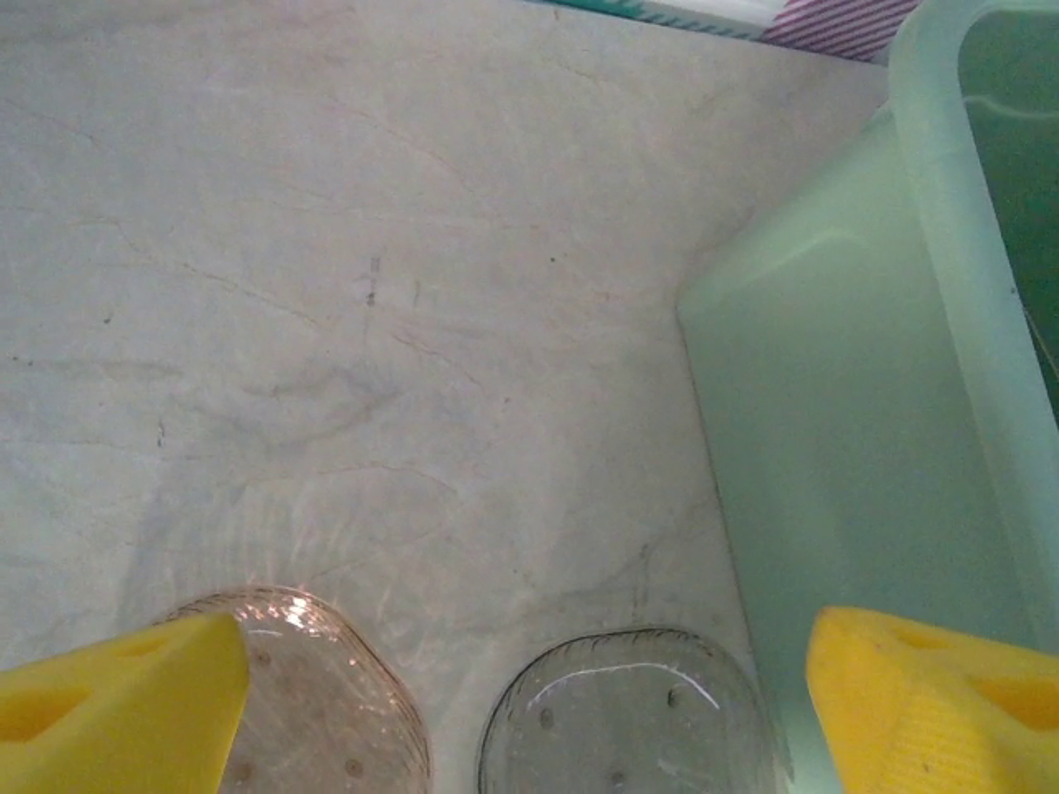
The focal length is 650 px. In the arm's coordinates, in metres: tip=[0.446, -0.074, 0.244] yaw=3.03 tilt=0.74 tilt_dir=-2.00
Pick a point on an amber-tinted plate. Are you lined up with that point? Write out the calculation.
Amber-tinted plate: pixel (316, 703)
Where the gripper would land, going straight down: (392, 586)
Error right in the image ≈ -0.031 m
Error up in the image ≈ -0.049 m
Image right, in the arm's axes = (cos(yaw), sin(yaw)) = (cos(3.03), sin(3.03)) = (-0.994, 0.111)
Image up, in the arm's axes = (-sin(yaw), cos(yaw)) = (-0.111, -0.994)
Move = error right × image right + error up × image up = -0.031 × (-0.994, 0.111) + (-0.049) × (-0.111, -0.994) = (0.036, 0.045) m
New position = tip + move = (0.446, -0.074) + (0.036, 0.045) = (0.482, -0.029) m
Length of the move = √(0.036² + 0.045²) = 0.058 m
Lined up (within 0.02 m)? 0.058 ≥ 0.02, so no
